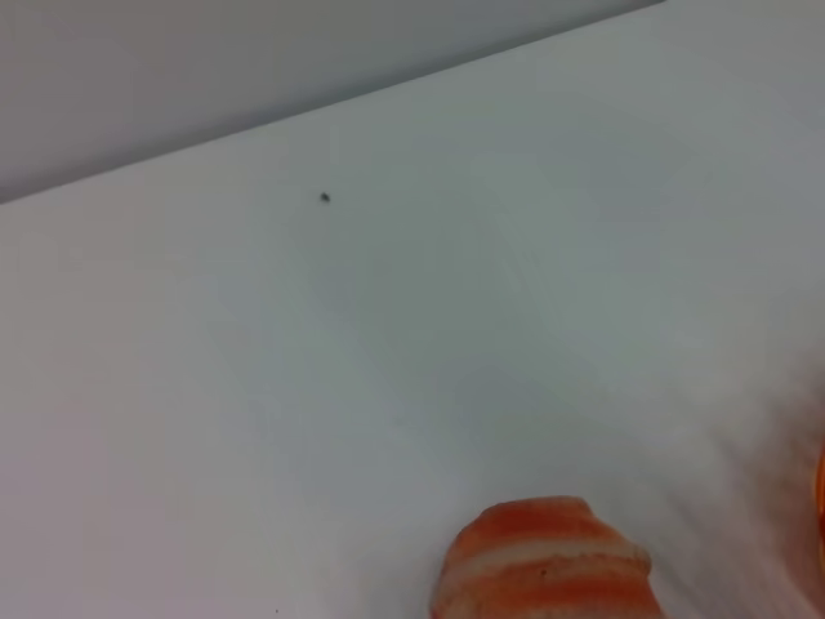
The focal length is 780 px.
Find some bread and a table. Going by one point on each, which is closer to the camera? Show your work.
Bread: pixel (548, 561), depth ≈ 20.5 cm
Table: pixel (245, 258), depth ≈ 31.5 cm
Compare the depths: 20.5 < 31.5
Closer: bread
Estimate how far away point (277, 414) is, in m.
0.271
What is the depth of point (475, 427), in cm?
27.5
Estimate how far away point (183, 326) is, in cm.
29.1
